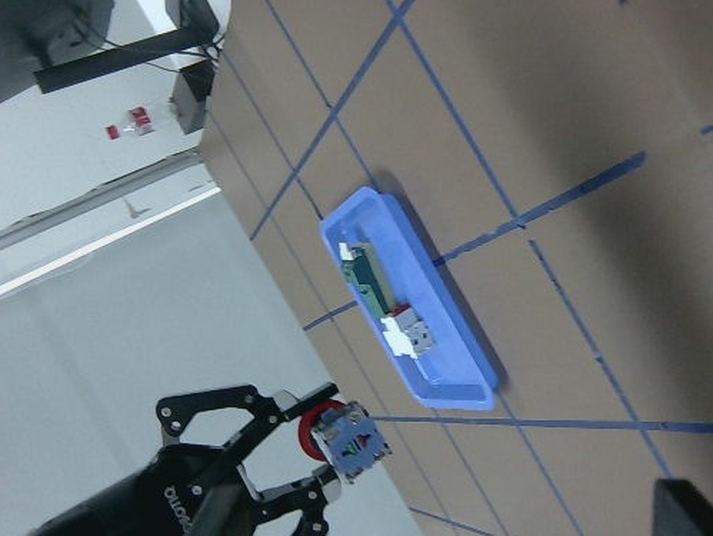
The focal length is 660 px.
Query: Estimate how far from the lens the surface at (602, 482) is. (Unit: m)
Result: 0.803 m
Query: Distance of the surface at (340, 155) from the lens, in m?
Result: 0.983 m
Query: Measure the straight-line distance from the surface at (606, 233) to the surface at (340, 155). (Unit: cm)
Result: 47.7 cm
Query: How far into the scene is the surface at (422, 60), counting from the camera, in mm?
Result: 727 mm
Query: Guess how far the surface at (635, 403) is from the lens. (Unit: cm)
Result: 68.5 cm
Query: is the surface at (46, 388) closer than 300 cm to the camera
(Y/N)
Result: Y
